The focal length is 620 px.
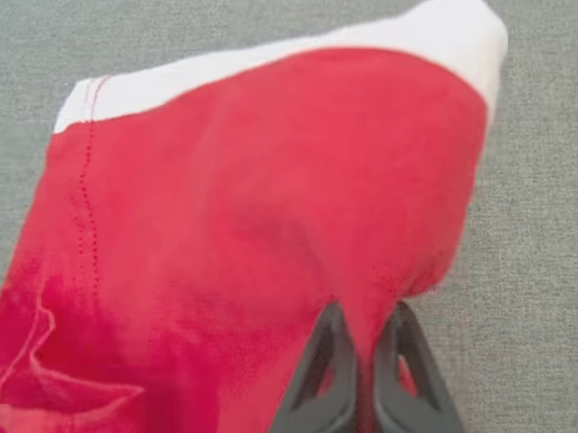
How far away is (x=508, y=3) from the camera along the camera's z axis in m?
0.281

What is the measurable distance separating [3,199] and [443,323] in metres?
0.182

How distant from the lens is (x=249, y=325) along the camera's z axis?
0.132m

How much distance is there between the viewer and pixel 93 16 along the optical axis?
0.315m

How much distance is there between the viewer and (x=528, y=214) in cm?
22.5

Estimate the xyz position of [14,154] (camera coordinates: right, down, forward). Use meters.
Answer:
(-0.113, -0.025, 0.275)

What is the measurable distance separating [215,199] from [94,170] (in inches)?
1.65

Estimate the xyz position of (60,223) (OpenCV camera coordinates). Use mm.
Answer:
(-56, 2, 162)

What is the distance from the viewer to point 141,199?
15.0 centimetres

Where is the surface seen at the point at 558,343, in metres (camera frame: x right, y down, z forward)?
(0.094, 0.045, 0.202)

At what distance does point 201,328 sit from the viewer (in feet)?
0.454

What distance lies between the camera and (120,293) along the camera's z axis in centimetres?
15.0

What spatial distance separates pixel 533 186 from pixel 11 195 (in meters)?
0.208

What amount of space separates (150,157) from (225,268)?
0.119ft

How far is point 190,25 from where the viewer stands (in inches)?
11.81

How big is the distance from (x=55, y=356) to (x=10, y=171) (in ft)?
0.442

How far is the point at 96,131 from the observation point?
0.162 meters
